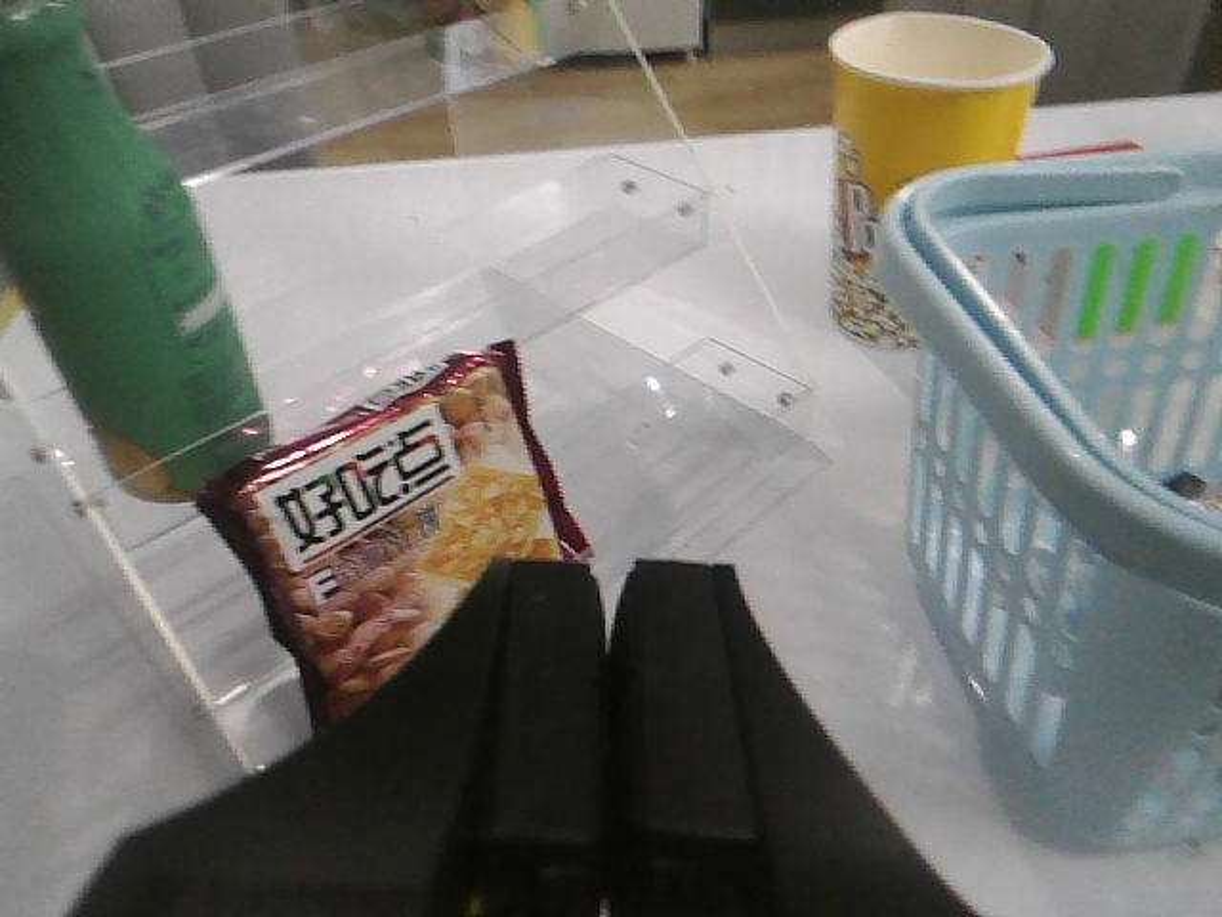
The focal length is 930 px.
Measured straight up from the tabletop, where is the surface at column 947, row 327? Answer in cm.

18.1

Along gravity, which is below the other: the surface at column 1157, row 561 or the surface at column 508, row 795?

surface at column 1157, row 561

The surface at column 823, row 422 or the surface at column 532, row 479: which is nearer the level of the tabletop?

surface at column 823, row 422

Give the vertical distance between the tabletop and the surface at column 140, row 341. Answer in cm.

17.6

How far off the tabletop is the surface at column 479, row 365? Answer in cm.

12.6

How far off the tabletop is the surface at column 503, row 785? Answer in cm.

28.4

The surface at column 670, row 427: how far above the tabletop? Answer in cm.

0.0

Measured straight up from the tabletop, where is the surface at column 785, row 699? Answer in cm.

27.9

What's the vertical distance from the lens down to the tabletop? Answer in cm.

35.4

